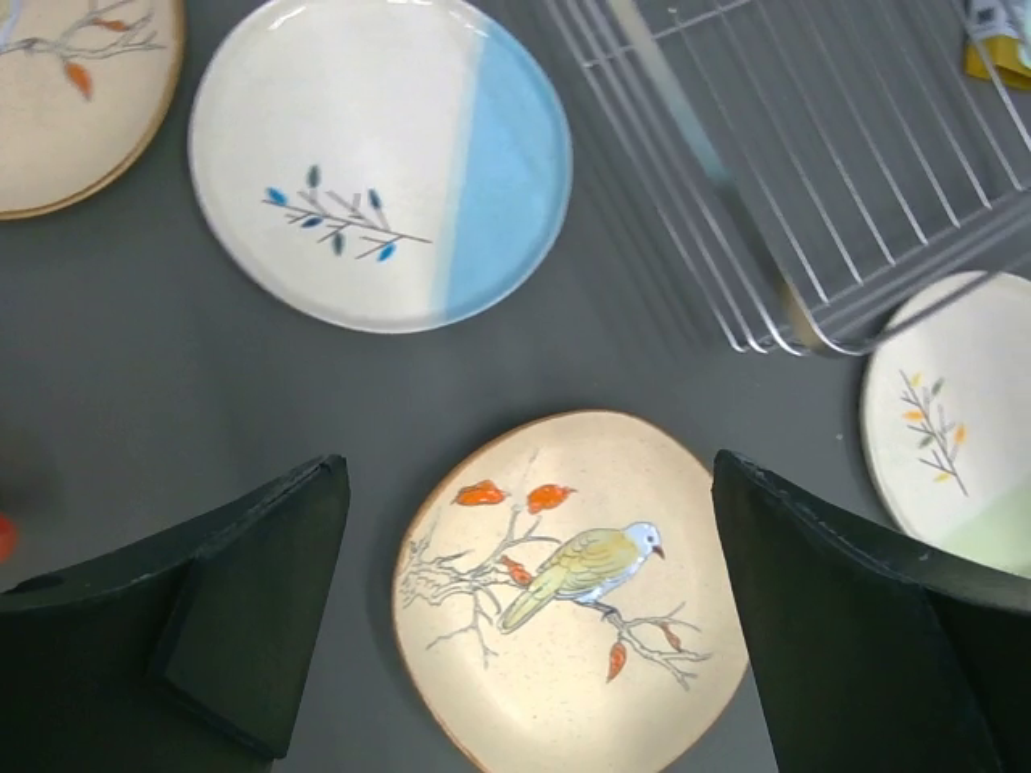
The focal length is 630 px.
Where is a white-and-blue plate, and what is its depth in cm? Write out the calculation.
Position in the image: (379, 160)
Edge pixels: (189, 167), (572, 167)
Span in pixels = 572 − 189 = 383 px
True span ≈ 21.1 cm
Distance from the camera = focal length × true span / span in pixels = 630 × 21.1 / 383 = 34.7 cm
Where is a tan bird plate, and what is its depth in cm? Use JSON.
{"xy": [572, 588], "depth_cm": 35.2}
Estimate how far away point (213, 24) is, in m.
0.347
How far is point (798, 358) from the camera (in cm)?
40.5
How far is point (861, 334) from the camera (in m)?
0.417
